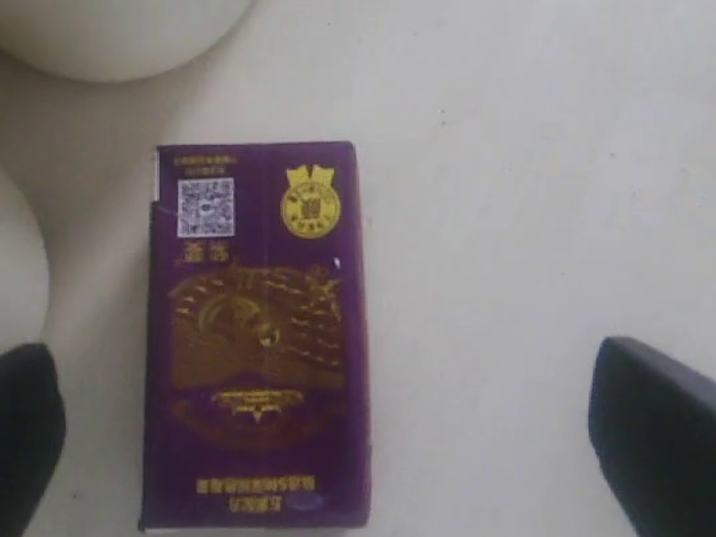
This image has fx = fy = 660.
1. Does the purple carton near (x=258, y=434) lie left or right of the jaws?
left
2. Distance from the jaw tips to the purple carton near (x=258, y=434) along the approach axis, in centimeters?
1.7 centimeters
